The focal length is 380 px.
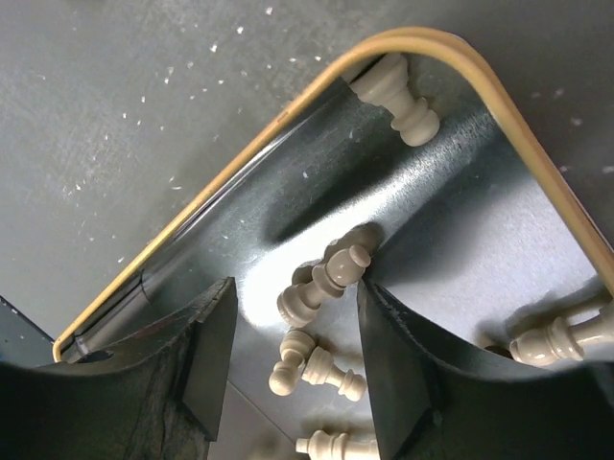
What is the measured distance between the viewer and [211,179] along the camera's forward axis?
0.509ft

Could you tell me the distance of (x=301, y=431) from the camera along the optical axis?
8.36 inches

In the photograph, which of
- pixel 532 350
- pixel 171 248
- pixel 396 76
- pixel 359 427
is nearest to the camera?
pixel 396 76

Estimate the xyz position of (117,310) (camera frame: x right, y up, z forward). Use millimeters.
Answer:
(-90, -37, 178)

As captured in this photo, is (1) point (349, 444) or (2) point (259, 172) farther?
(1) point (349, 444)

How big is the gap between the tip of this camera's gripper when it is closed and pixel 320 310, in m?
0.02

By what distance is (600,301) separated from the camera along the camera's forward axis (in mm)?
124

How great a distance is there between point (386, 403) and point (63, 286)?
0.21m

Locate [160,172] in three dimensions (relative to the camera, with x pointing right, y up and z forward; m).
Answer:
(-0.063, 0.026, 0.162)

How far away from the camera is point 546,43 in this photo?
0.10 m

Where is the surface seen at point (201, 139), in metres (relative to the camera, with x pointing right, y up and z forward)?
(-0.041, 0.037, 0.148)

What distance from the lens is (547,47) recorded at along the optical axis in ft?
0.33

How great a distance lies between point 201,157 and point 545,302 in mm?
140

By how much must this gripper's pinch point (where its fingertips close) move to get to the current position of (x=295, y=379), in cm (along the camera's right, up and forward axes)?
(-0.1, -4.2, 1.0)

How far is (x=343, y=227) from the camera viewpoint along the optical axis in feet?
0.47

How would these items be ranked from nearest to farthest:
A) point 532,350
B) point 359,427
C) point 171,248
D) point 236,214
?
point 532,350
point 236,214
point 171,248
point 359,427

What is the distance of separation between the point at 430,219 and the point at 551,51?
5.9 cm

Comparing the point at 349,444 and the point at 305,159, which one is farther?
the point at 349,444

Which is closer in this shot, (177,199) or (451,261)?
(451,261)

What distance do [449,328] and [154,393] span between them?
11.8cm

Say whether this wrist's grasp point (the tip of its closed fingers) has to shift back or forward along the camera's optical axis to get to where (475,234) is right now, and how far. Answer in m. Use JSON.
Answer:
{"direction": "back", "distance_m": 0.021}

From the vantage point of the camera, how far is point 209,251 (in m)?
0.17

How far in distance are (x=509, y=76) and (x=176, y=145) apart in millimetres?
121

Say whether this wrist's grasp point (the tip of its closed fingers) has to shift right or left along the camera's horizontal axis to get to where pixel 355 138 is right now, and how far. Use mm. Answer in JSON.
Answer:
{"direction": "right", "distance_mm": 20}

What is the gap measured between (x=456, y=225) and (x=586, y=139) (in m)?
0.04

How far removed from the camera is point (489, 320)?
5.59 inches

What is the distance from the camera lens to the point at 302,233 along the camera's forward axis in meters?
0.15
